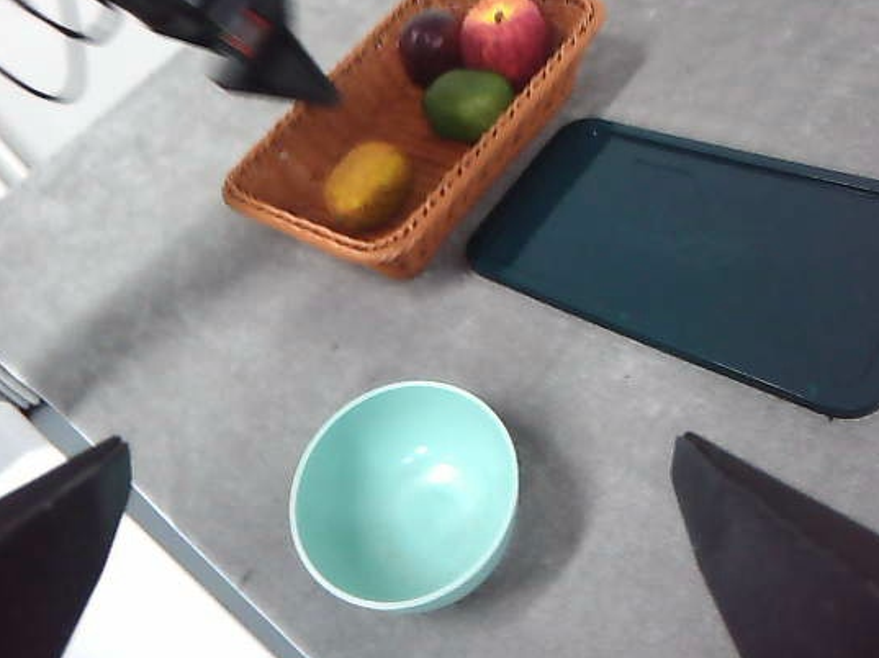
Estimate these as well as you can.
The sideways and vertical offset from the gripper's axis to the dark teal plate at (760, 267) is 214 mm right and 81 mm down.
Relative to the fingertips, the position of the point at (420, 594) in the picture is lower.
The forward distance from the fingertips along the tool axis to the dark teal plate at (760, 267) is 311 mm.
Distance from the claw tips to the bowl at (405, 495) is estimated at 310 mm.
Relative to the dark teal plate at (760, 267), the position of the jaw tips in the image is lower.
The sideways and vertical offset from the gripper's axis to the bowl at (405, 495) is 2 mm right and 193 mm down.
